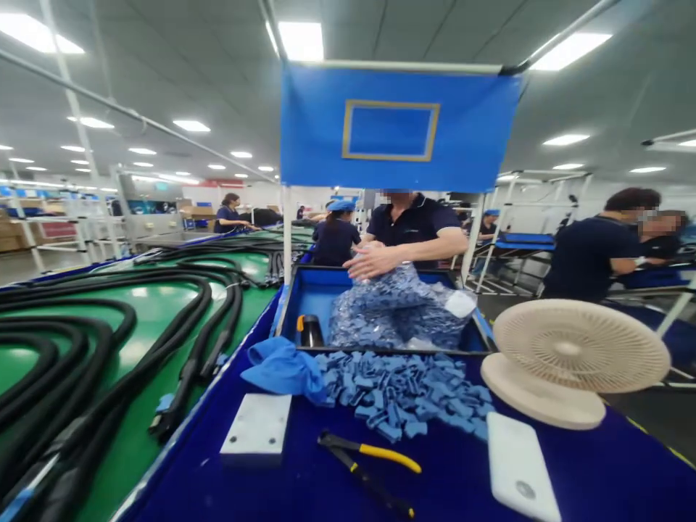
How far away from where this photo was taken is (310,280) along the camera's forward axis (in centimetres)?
103.0

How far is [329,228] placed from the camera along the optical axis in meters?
1.990

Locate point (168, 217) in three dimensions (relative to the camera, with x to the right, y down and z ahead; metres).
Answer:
(-2.543, -0.820, 3.067)

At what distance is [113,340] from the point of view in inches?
26.14

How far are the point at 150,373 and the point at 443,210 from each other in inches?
49.79

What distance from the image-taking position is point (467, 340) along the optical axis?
76.2cm

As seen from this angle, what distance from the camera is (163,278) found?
4.676 feet

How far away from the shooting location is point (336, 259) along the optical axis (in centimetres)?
209.3

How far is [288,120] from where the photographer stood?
0.786 metres

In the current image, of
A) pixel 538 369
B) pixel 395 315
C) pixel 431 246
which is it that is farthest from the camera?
pixel 395 315

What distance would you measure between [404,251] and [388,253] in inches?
2.09

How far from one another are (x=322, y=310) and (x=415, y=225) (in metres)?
0.678

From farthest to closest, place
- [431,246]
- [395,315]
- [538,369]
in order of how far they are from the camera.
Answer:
[395,315]
[431,246]
[538,369]

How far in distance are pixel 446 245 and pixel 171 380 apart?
886 mm

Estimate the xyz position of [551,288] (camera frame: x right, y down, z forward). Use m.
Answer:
(2.237, 0.405, 2.657)

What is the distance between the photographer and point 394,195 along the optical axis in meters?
1.113

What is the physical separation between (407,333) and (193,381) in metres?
0.632

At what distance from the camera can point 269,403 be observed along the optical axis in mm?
407

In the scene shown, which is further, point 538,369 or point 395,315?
point 395,315

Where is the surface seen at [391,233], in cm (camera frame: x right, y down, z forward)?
(22.4, -19.0, 121.2)

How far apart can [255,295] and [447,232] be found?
3.206ft

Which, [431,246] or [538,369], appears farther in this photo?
[431,246]
